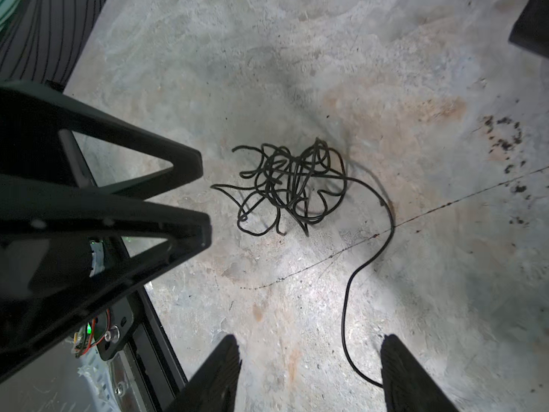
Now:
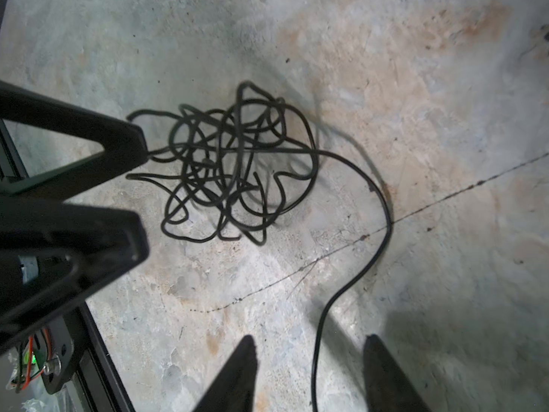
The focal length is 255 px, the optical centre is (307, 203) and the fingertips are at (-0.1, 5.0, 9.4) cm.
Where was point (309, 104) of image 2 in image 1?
[342, 147]
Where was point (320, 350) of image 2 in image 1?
[345, 311]
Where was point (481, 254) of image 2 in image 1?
[448, 247]
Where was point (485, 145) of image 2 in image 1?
[452, 181]
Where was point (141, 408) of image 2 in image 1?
[190, 369]
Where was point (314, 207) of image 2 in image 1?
[342, 214]
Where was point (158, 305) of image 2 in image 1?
[212, 285]
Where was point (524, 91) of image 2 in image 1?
[474, 152]
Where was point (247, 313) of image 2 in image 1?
[288, 289]
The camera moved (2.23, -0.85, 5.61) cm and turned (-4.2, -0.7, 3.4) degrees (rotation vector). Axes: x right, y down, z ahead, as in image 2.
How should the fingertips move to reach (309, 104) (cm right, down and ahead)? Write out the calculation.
Match in image 1: (342, 147)
Lens distortion: small
Without the rotation = (342, 147) rotated by (4.2, 0.7, -3.4) degrees = (342, 125)
Disparity in x = 342 - 309 = 33 px
Pixels from centre = 342 - 307 = 35 px
Depth = (focal length * move right - pixels from centre * move ahead) / disparity = (255 * 2.23 - 35 * 5.61) / 33 = (568.65 - 196.35) / 33 = 372.3 / 33 = 11.3 cm
Right of the camera ≈ 0.1 cm
Down from the camera ≈ -4.1 cm
From the fingertips = (right, down, depth) - fingertips = (0.1, -4.1, 11.3) - (-0.1, 5.0, 9.4) = (0.2, -9.1, 1.9) cm
Would closing now pinch that exact spot? no
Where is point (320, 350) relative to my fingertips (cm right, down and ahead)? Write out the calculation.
Match in image 1: (345, 311)
Lens distortion: small
Without the rotation = (345, 311) rotated by (4.2, 0.7, -3.4) degrees = (353, 287)
Disparity in y = 287 - 350 = -63 px
Pixels from centre = 287 - 203 = 84 px
Depth = (focal length * move down - pixels from centre * move ahead) / disparity = (255 * (-0.85) - 84 * 5.61) / (-63) = (-216.75 - 471.24) / (-63) = -687.99 / (-63) = 10.9 cm
Right of the camera ≈ 0.5 cm
Down from the camera ≈ 5.9 cm
From the fingertips = (right, down, depth) - fingertips = (0.5, 5.9, 10.9) - (-0.1, 5.0, 9.4) = (0.6, 0.9, 1.5) cm
Would closing now pinch that exact spot? maybe
